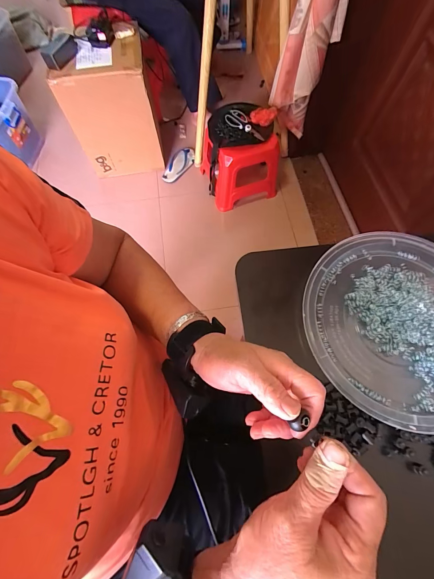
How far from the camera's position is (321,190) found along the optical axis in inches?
54.39

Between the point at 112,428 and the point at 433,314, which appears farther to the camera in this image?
the point at 433,314

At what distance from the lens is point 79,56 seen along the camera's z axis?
1.064 m

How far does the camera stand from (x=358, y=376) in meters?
0.316

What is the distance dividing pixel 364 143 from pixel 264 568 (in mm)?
1436

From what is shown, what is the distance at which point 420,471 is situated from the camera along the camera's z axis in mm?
276

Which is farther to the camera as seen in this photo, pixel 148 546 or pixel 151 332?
pixel 151 332

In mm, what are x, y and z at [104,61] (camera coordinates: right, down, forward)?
(-441, -892, 1064)

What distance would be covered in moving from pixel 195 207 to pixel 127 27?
742 millimetres

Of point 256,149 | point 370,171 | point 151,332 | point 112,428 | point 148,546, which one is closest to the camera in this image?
point 148,546

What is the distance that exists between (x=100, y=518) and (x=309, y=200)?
1451 millimetres

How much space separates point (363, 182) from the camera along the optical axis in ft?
4.060

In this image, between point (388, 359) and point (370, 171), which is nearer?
point (388, 359)

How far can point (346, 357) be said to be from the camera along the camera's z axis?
322 millimetres

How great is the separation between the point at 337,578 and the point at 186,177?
57.84 inches

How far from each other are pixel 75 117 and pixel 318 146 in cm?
114.8

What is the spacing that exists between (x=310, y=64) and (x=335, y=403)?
1.153 meters

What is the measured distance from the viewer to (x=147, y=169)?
139.9 centimetres

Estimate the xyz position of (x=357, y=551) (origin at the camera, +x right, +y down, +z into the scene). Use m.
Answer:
(0.084, 0.158, 0.164)

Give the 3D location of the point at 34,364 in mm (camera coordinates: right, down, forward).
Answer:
(-130, 53, 194)

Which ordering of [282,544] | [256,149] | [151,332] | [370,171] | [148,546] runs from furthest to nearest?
[370,171]
[256,149]
[151,332]
[148,546]
[282,544]

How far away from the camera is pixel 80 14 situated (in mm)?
1187

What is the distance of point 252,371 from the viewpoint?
0.724 ft
